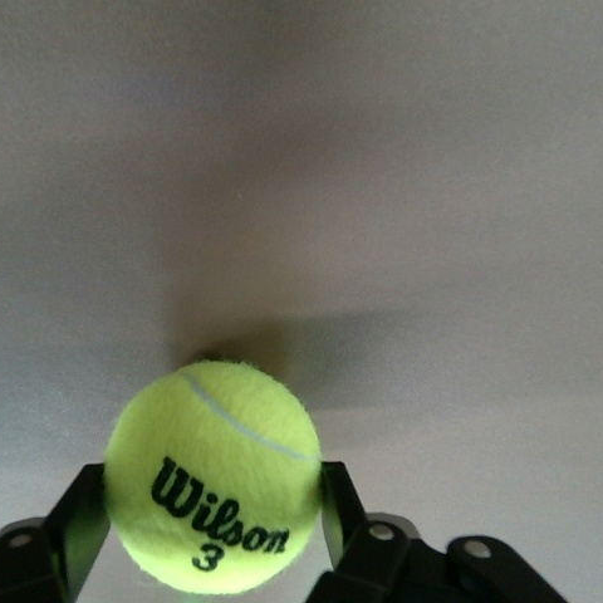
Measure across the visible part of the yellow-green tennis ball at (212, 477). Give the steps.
Physical span ≈ 6.1 cm
Edges: (106, 480), (320, 475)
Span in the image = √((320 - 106)² + (480 - 475)²) = 214 px
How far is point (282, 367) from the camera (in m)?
0.171
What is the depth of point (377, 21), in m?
0.102
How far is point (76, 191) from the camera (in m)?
0.132
